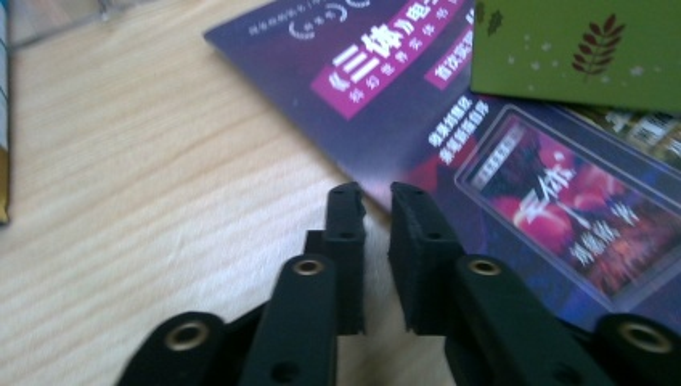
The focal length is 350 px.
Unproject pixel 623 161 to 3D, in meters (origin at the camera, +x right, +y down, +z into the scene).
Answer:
(0.090, -0.010, 0.110)

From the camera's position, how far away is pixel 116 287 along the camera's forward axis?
4.26 inches

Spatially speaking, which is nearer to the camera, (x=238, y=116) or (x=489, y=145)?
(x=489, y=145)

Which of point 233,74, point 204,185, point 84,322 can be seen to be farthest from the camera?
point 233,74

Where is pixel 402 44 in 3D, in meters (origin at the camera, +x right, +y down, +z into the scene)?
(0.025, -0.063, 0.146)

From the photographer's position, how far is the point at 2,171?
5.02 inches

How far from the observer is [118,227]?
11.9 cm

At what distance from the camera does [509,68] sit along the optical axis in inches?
4.69

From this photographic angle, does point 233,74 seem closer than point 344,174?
No

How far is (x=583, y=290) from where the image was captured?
0.318 ft

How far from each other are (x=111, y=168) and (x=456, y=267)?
5.08 inches

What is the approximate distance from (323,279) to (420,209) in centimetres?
3.2

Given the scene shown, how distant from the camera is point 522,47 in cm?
11.3

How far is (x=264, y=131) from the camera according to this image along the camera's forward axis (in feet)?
0.45

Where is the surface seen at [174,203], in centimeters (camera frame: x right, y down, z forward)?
(-5.9, 0.3, 12.2)

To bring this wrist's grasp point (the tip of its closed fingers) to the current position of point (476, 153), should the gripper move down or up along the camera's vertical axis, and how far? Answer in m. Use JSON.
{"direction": "up", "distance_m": 0.021}

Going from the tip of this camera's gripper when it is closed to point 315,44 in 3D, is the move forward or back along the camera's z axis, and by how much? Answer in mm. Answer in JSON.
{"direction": "forward", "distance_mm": 37}

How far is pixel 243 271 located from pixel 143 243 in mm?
36

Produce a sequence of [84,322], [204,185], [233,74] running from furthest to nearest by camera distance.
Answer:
1. [233,74]
2. [204,185]
3. [84,322]

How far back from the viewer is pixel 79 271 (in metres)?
0.11

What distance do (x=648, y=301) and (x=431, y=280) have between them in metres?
0.07

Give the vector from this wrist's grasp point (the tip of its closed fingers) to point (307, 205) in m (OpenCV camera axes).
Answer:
(-0.021, -0.004, 0.006)

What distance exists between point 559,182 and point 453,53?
0.07 m

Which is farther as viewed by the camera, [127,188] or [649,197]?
[127,188]

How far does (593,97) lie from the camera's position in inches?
4.54

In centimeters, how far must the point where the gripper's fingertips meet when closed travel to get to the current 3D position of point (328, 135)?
3.6
